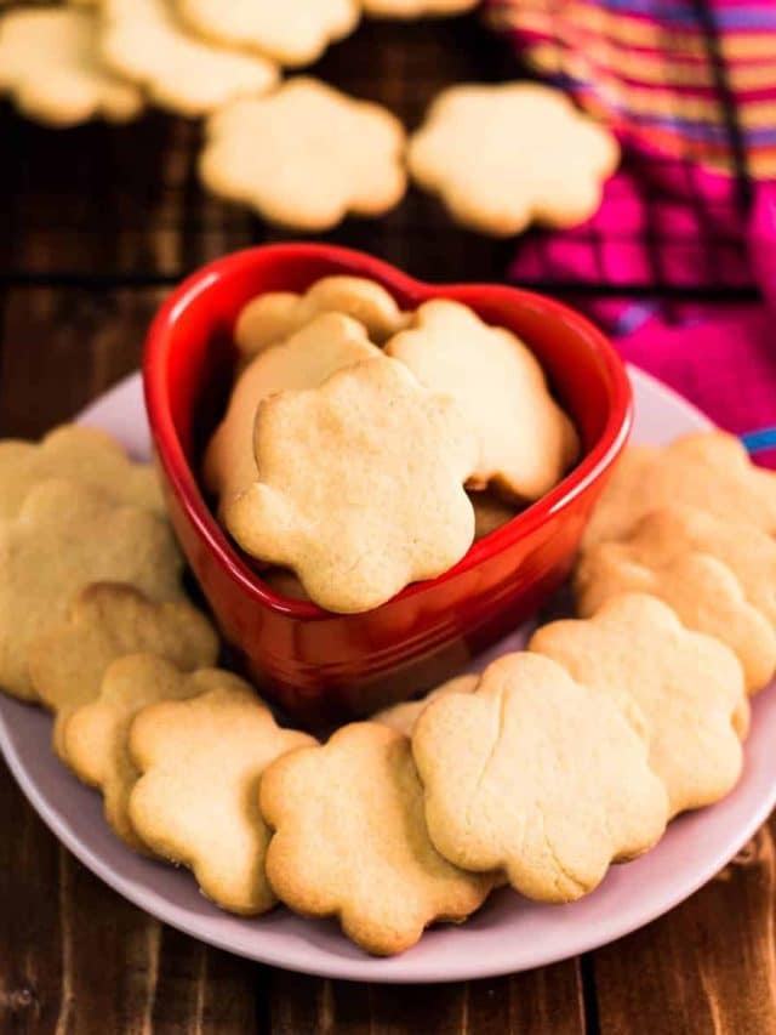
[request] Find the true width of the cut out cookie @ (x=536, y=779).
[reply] 5.8 cm
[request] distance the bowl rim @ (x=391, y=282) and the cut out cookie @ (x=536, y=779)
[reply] 13.1 cm
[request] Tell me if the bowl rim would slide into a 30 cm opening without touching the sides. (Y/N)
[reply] Y
